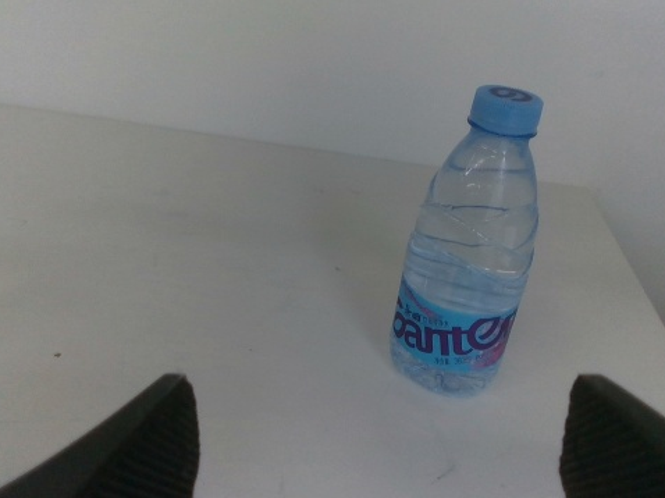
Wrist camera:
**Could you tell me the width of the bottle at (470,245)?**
I'd estimate 2.3 in.

